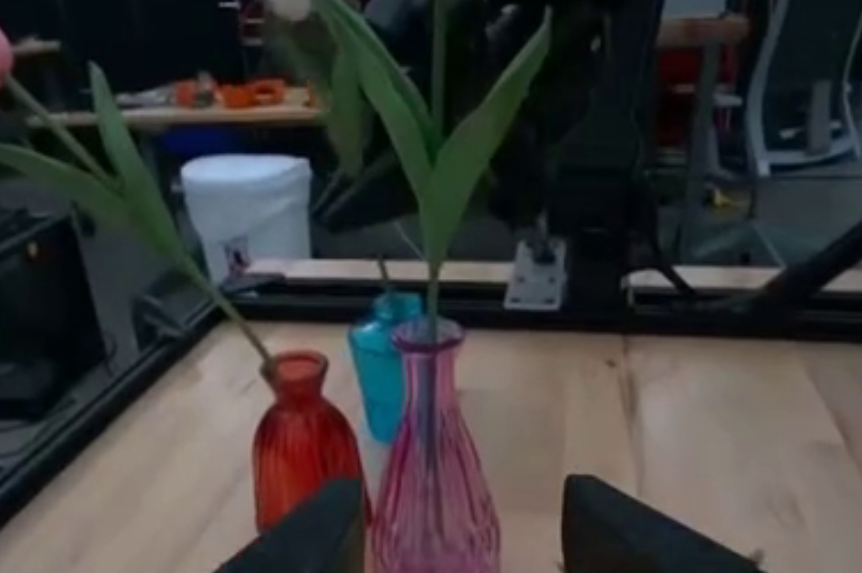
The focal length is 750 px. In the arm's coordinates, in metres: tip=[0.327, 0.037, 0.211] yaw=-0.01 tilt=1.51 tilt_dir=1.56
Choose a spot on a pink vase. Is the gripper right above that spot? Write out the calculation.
Pink vase: pixel (436, 493)
Spot straight below the gripper: below the picture
Gap right in the picture ≈ 0.000 m
Gap up in the picture ≈ 0.213 m
Picture right, in the arm's axes = (cos(yaw), sin(yaw)) = (cos(-0.01), sin(-0.01)) = (1.000, -0.010)
Picture up, in the arm's axes = (-sin(yaw), cos(yaw)) = (0.010, 1.000)
Move = gap right × picture right + gap up × picture up = 0.000 × (1.000, -0.010) + 0.213 × (0.010, 1.000) = (0.002, 0.213) m
Goal = tip + move = (0.327, 0.037) + (0.002, 0.213) = (0.329, 0.250) m
Length of the move = √(0.002² + 0.213²) = 0.213 m
Lined up (within 0.02 m)? 0.213 ≥ 0.02, so no
